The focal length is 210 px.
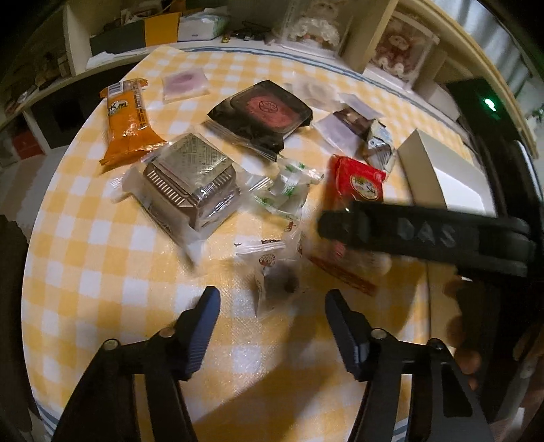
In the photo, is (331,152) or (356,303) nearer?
(356,303)

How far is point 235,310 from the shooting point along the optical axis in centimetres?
14.9

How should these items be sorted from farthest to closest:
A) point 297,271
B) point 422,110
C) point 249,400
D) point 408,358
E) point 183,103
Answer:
point 422,110, point 183,103, point 297,271, point 249,400, point 408,358

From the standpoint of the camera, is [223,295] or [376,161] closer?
[223,295]

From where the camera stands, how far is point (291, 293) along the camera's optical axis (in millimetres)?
158

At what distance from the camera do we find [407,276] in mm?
179

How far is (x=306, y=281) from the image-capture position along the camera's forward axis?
16.4cm

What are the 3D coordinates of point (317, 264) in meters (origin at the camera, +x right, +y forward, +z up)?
(0.040, 0.170, -0.025)

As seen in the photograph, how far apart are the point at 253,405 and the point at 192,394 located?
0.141 ft

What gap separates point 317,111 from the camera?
268 mm

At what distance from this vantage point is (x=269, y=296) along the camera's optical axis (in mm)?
155

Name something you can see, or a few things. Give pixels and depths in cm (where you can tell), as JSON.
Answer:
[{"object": "small clear-wrapped dark sweet", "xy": [277, 277]}, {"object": "black-and-red box", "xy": [265, 113]}, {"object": "orange packet", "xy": [127, 121]}, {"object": "silver tray pack", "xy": [190, 183]}, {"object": "yellow checked tablecloth", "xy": [101, 258], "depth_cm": 14.0}]

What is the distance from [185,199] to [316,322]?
0.130 m

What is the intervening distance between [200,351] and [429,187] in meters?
0.268

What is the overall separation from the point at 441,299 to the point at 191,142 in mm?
272

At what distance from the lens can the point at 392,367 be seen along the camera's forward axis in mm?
56

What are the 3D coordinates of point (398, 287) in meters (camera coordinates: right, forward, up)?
(0.124, 0.174, -0.052)

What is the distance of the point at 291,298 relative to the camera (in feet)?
0.515
